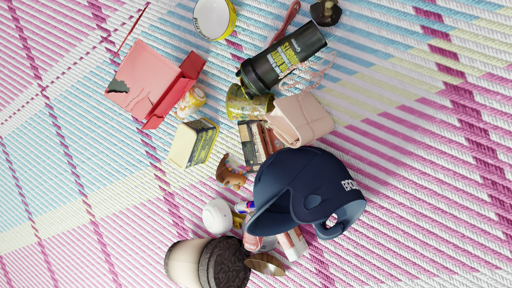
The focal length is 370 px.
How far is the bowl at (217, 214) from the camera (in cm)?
107.9
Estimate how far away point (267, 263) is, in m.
1.010
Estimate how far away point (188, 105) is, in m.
1.031
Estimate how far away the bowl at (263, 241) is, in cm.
102.4
